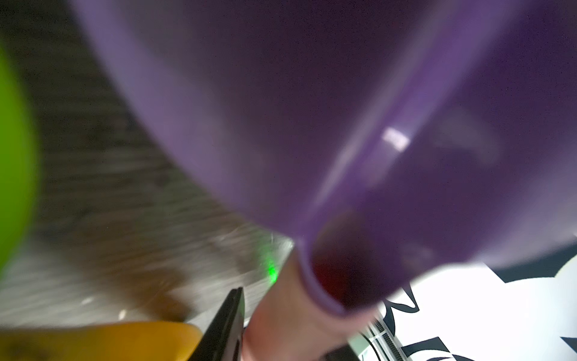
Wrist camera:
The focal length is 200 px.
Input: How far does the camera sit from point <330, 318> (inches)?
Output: 2.5 in, roughly.
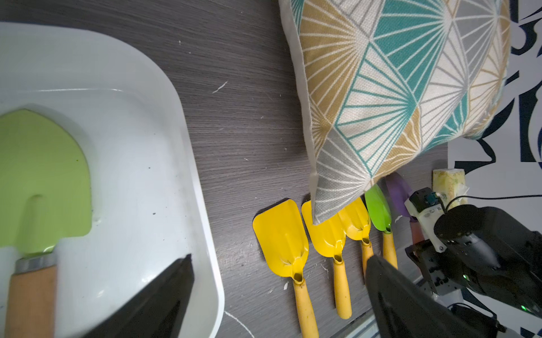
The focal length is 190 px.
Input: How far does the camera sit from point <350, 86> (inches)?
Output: 6.9 in, roughly.
